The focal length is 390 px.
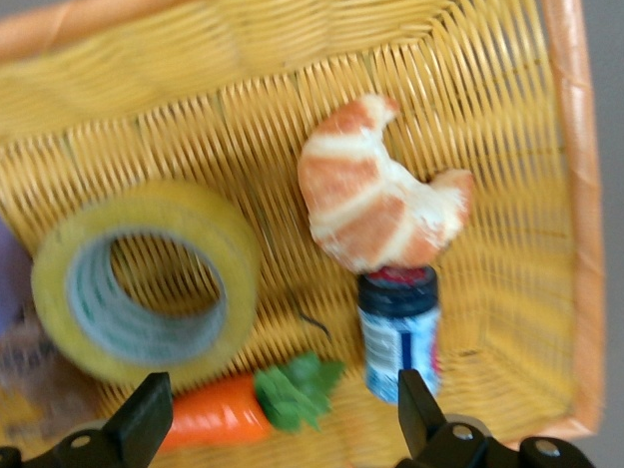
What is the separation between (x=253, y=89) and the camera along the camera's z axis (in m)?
0.211

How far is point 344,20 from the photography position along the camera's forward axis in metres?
0.176

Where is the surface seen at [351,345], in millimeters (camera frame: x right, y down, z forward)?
(28, 78, 269)

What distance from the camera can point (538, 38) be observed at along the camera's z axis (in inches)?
6.48

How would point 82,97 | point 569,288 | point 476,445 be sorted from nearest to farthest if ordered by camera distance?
point 476,445, point 82,97, point 569,288

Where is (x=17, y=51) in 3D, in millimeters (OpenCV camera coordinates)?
(-109, -68, 143)

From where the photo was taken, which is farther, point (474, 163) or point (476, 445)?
point (474, 163)

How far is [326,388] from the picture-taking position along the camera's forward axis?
250 millimetres

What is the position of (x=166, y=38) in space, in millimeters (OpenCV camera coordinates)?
(-60, -80, 157)

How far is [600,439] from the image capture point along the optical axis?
0.317 metres

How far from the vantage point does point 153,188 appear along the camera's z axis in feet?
0.643

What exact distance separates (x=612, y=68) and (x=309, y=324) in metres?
0.238

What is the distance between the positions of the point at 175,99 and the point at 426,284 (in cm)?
17.1

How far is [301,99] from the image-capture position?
0.701 feet

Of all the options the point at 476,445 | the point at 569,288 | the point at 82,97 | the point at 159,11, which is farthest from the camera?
the point at 569,288

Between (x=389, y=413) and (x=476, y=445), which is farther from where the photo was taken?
(x=389, y=413)

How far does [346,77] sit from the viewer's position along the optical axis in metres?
0.211

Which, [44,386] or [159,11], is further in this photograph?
[44,386]

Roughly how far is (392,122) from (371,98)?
31 mm

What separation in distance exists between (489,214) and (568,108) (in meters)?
0.075

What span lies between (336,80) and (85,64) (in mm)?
120

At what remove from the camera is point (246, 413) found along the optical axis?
0.245 m

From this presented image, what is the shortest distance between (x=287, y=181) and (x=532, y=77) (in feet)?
0.440
